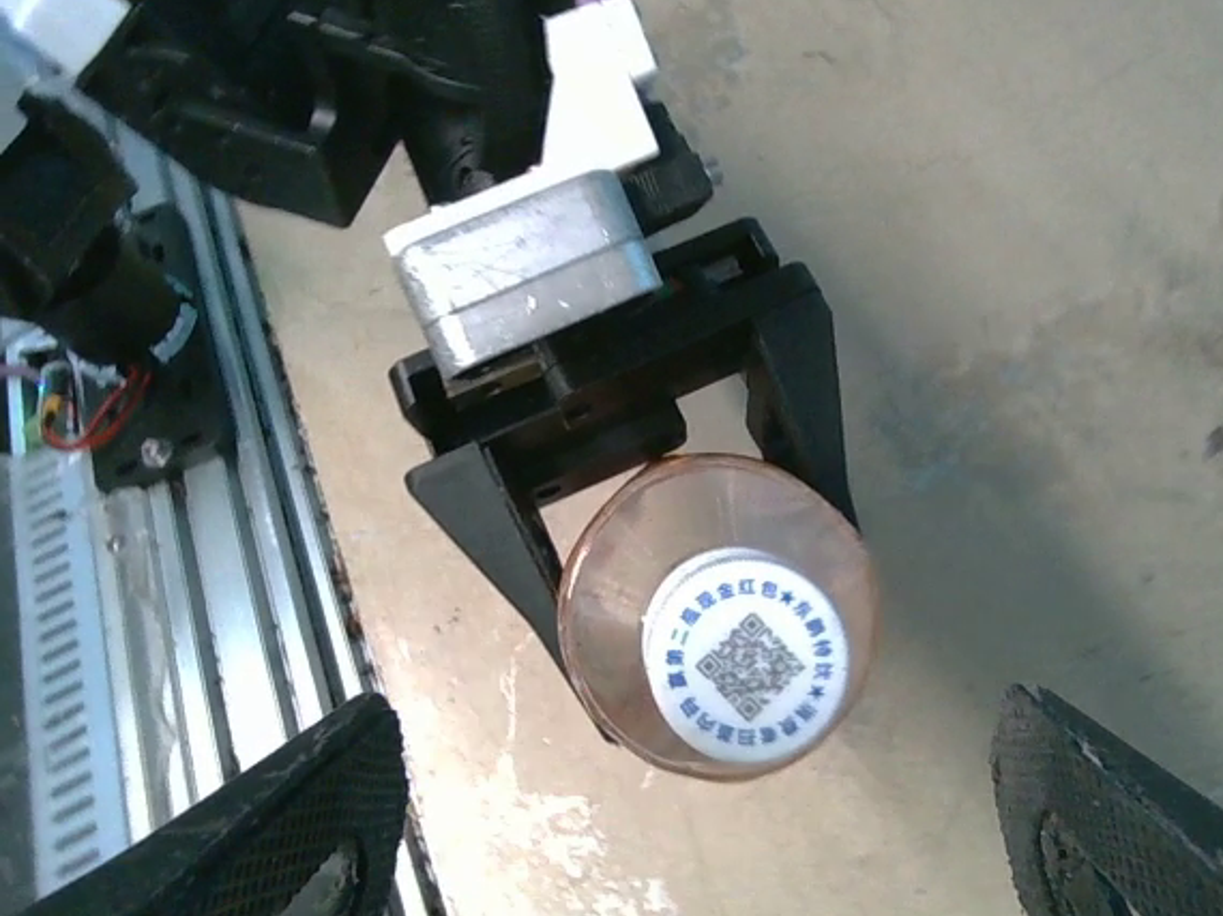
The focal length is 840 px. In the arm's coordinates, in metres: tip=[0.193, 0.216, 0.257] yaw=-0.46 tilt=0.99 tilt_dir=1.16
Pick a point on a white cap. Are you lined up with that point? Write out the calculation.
White cap: at (745, 644)
Going straight down, the gripper lands at: (717, 767)
Error right in the image: about 0.005 m
Error up in the image: about 0.016 m
Image right, in the arm's axes = (cos(yaw), sin(yaw)) = (cos(-0.46), sin(-0.46)) = (0.896, -0.444)
Image up, in the arm's axes = (-sin(yaw), cos(yaw)) = (0.444, 0.896)
Move = error right * image right + error up * image up = 0.005 * (0.896, -0.444) + 0.016 * (0.444, 0.896) = (0.012, 0.012) m
Goal = tip + move = (0.193, 0.216) + (0.012, 0.012) = (0.205, 0.228) m
Length of the move = sqrt(0.012^2 + 0.012^2) = 0.017 m
Lined up (within 0.02 m)? 0.017 < 0.02, so yes
